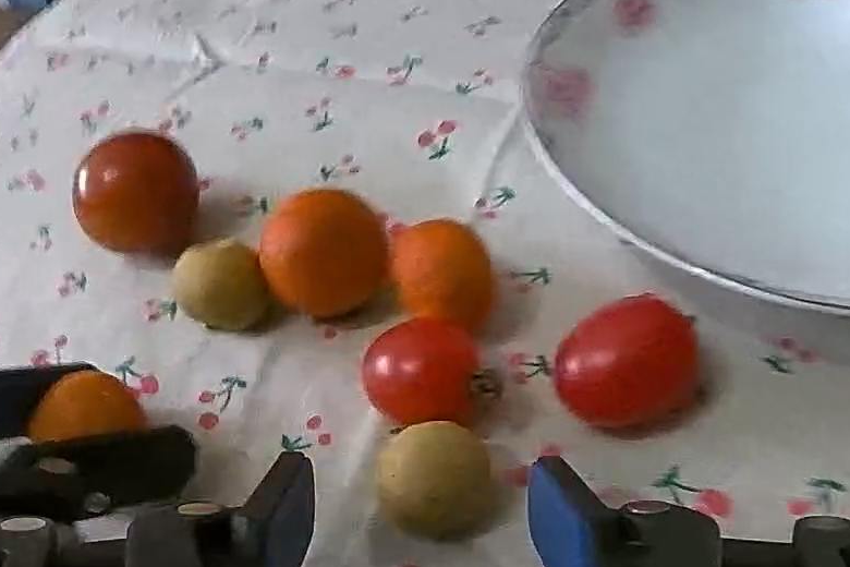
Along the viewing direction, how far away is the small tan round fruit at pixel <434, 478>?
6.6 inches.
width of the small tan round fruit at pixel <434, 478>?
1.1 inches.
